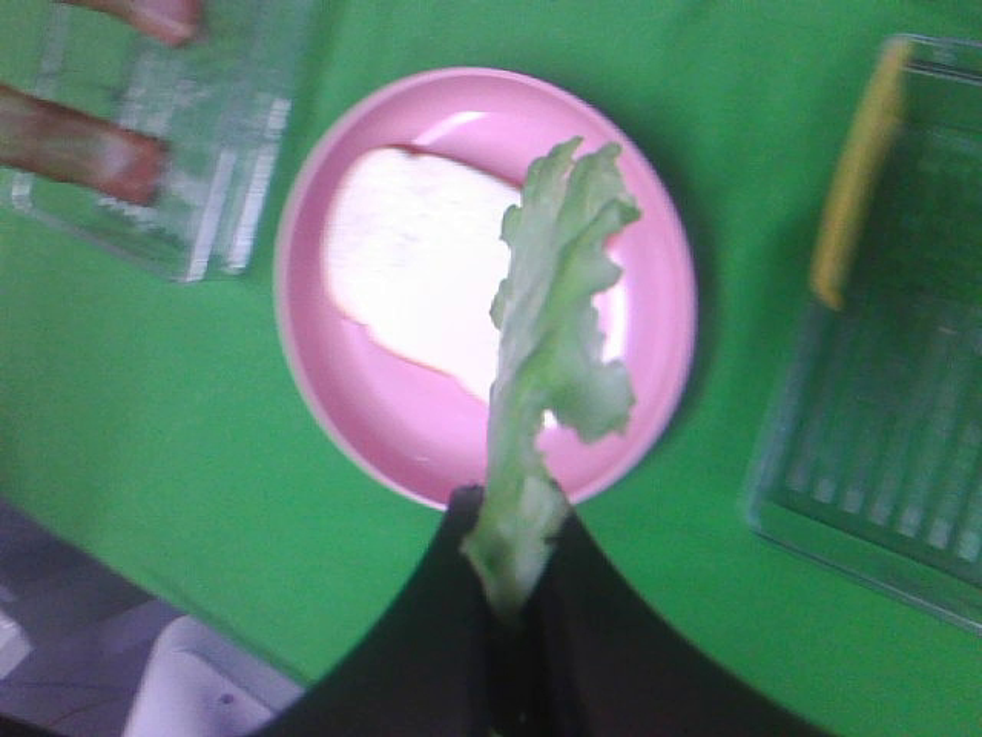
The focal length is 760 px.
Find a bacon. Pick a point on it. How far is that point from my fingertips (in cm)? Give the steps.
Where the fingertips would meet: pixel (492, 539), depth ≈ 12.0 cm
Bacon: pixel (49, 138), depth ≈ 41.1 cm
Forward = object depth - fingertip depth = 41.1 - 12.0 = 29.1 cm
Right of the fingertips ≈ -23.4 cm
Down from the fingertips ≈ -13.8 cm
Distance = sqrt(forward^2 + right^2 + down^2) = sqrt(29.1^2 + (-23.4)^2 + (-13.8)^2) = 39.8 cm
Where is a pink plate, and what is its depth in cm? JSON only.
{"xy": [396, 415], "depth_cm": 40.9}
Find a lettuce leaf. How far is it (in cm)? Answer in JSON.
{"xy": [585, 398], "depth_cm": 9.3}
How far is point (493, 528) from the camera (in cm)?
9.5
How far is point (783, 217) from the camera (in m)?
0.35
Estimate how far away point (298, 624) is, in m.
0.44
